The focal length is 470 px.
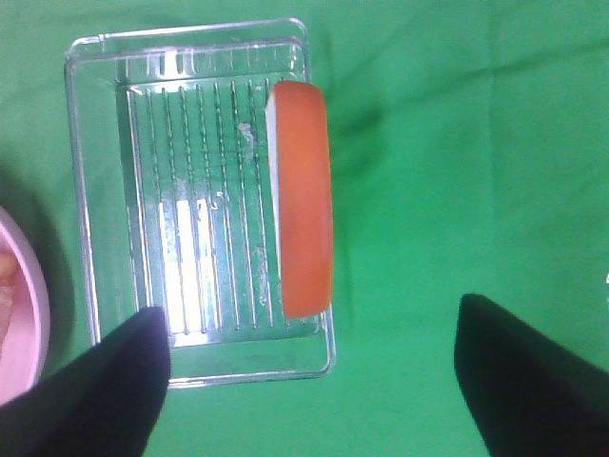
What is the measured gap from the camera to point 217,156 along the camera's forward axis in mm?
310

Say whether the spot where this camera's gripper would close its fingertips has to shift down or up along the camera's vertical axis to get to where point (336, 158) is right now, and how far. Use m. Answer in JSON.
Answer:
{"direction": "up", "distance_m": 0.066}

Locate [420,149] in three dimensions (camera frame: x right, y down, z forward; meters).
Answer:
(0.075, -0.041, 0.309)

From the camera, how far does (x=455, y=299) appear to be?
1.021 feet

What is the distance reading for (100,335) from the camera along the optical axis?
1.019ft

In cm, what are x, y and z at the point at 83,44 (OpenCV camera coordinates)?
(-12.2, -9.3, 26.6)

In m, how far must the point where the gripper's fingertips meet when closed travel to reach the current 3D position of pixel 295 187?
0.073

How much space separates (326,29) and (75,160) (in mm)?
183

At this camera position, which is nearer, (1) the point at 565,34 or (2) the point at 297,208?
(2) the point at 297,208

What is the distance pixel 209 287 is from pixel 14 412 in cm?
24.0

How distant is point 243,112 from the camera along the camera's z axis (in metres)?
0.309

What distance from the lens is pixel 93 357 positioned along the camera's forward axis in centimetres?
9.0

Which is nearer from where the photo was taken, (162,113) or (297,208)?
(297,208)

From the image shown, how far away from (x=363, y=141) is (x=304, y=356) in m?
0.146

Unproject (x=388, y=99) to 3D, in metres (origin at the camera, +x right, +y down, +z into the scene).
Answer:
(0.055, -0.073, 0.308)

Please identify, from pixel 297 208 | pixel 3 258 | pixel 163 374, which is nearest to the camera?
pixel 163 374

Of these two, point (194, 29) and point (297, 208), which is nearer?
point (297, 208)

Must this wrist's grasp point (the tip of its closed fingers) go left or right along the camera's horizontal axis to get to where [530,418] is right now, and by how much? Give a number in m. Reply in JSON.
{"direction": "right", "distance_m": 0.040}

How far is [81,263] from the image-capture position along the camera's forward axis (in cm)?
31.2

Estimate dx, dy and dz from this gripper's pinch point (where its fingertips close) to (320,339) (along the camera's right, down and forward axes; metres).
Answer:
(0.010, 0.052, 0.192)

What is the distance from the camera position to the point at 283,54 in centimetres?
29.8

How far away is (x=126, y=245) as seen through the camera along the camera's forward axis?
31.1 centimetres

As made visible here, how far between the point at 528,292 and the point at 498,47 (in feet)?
0.523

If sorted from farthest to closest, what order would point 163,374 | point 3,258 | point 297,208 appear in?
point 3,258, point 297,208, point 163,374

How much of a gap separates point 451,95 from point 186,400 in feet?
0.864

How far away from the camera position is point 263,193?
0.309 m

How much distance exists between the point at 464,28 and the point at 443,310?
183mm
